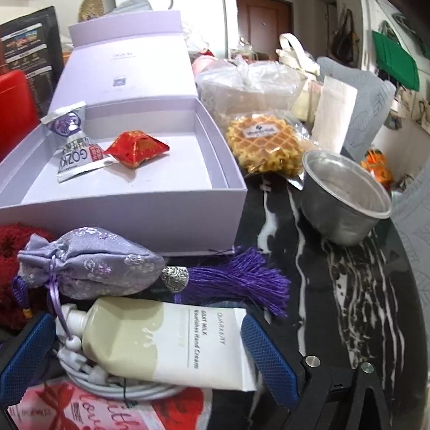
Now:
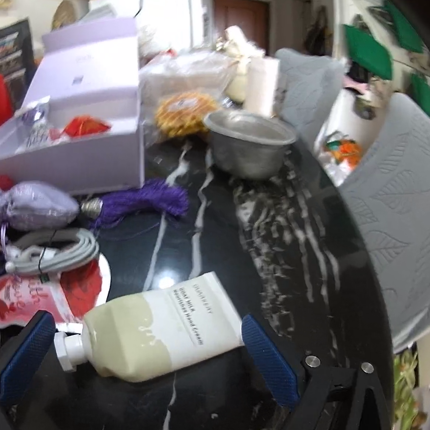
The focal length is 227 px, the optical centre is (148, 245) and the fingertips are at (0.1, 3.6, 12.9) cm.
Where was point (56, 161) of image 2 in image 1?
[117, 214]
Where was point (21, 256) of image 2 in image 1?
[91, 374]
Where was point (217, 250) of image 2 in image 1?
[320, 346]
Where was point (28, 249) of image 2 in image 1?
[101, 368]
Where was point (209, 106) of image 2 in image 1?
[292, 138]
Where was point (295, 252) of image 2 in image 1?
[378, 337]
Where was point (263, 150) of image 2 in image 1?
[367, 221]
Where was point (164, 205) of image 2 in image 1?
[265, 300]
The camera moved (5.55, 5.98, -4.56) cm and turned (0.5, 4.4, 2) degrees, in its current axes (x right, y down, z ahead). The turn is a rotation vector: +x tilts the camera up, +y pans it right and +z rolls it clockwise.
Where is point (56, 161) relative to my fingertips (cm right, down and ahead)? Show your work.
Match in image 1: (117, 214)
Lens distortion: too large to triangulate
Depth: about 18.4 cm
Right of the camera: about -8.4 cm
Down from the camera: about -7.6 cm
Offset = (right, down, depth) - fingertips = (-8.4, -7.6, 18.4) - (0.1, 3.6, 12.9) = (-8.5, -11.2, 5.5) cm
If I closed now, would that point be between the fingertips? no
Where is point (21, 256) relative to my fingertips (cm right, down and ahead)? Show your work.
Match in image 1: (91, 374)
Lens distortion: too large to triangulate
Depth: about 13.9 cm
Right of the camera: about -8.8 cm
Down from the camera: about 0.8 cm
Offset = (right, down, depth) - fingertips = (-8.8, 0.8, 13.9) - (0.1, 3.6, 12.9) = (-8.9, -2.8, 1.0) cm
If I closed now, would that point be between the fingertips? no
